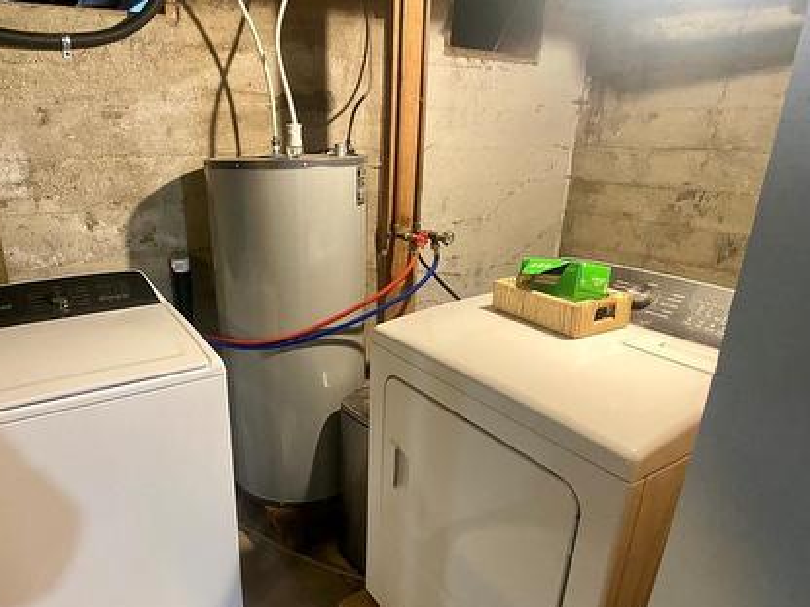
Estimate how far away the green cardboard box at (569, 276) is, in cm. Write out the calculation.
Opposite edges: (518, 270), (610, 285)
Real size ≈ 20.2 cm
Size in the image = √((610 - 518)² + (285 - 270)²) = 93 px
Focal length ≈ 530 px
Depth = focal length · real size / size in the image = 530 · 20.2 / 93 = 115.1 cm
